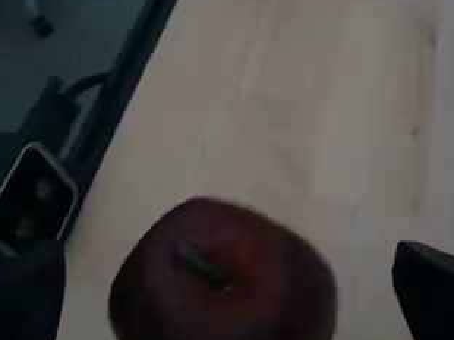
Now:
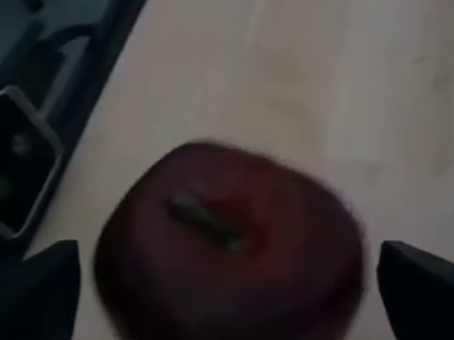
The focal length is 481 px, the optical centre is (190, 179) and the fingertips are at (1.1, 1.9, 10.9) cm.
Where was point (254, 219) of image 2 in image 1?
[242, 267]
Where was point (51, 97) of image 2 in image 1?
[68, 143]
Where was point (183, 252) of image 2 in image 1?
[185, 295]
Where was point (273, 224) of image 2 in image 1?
[258, 272]
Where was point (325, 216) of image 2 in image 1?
[301, 265]
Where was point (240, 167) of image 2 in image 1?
[234, 224]
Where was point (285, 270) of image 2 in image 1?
[268, 309]
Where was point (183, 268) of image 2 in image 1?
[185, 308]
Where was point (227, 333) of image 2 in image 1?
out of view
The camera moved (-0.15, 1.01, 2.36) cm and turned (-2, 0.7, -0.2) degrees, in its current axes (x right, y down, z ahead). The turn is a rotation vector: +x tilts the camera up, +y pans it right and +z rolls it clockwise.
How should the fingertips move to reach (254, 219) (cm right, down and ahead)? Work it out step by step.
In image 1: (242, 267)
Lens distortion: small
With the camera's turn undone = (242, 267) rotated by (2, -0.7, 0.2) degrees = (236, 250)
Parallax in y = 250 - 219 = 31 px
Pixels from centre = 250 - 179 = 71 px
Depth = (focal length * move down - pixels from centre * move ahead) / parallax = (481 * 1.01 - 71 * 2.36) / 31 = (485.81 - 167.56) / 31 = 318.25 / 31 = 10.3 cm
Right of the camera = (x - centre x) * depth / focal length = (254 - 190) * 10.3 / 481 = 1.4 cm
Down from the camera = (y - centre y) * depth / focal length = (219 - 179) * 10.3 / 481 = 0.9 cm
From the fingertips = (right, down, depth) - fingertips = (1.4, 0.9, 10.3) - (1.1, 1.9, 10.9) = (0.3, -1.0, -0.6) cm
Between the fingers? maybe
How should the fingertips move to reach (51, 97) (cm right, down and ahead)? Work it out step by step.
In image 1: (68, 143)
Lens distortion: small
With the camera's turn undone = (68, 143) rotated by (2, -0.7, 0.2) degrees = (61, 125)
Parallax in y = 125 - 97 = 28 px
Pixels from centre = 125 - 179 = -54 px
Depth = (focal length * move down - pixels from centre * move ahead) / parallax = (481 * 1.01 - (-54) * 2.36) / 28 = (485.81 - (-127.44)) / 28 = 613.25 / 28 = 21.9 cm
Right of the camera = (x - centre x) * depth / focal length = (51 - 190) * 21.9 / 481 = -6.3 cm
Down from the camera = (y - centre y) * depth / focal length = (97 - 179) * 21.9 / 481 = -3.7 cm
From the fingertips = (right, down, depth) - fingertips = (-6.3, -3.7, 21.9) - (1.1, 1.9, 10.9) = (-7.4, -5.6, 11.0) cm
Between the fingers? no
